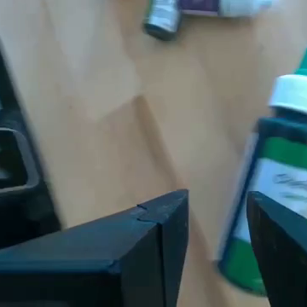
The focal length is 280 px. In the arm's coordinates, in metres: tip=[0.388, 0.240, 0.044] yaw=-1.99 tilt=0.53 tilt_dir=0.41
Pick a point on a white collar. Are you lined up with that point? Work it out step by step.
White collar: pixel (306, 96)
Going straight down, the gripper lands at: (248, 186)
Error right in the image ≈ 0.031 m
Error up in the image ≈ 0.042 m
Image right, in the arm's axes = (cos(yaw), sin(yaw)) = (cos(-1.99), sin(-1.99)) = (-0.407, -0.913)
Image up, in the arm's axes = (-sin(yaw), cos(yaw)) = (0.913, -0.407)
Move = error right × image right + error up × image up = 0.031 × (-0.407, -0.913) + 0.042 × (0.913, -0.407) = (0.026, -0.045) m
Target = tip + move = (0.388, 0.240) + (0.026, -0.045) = (0.414, 0.195) m
Distance to move = √(0.026² + (-0.045)²) = 0.052 m
Lined up (within 0.02 m)? 0.052 ≥ 0.02, so no
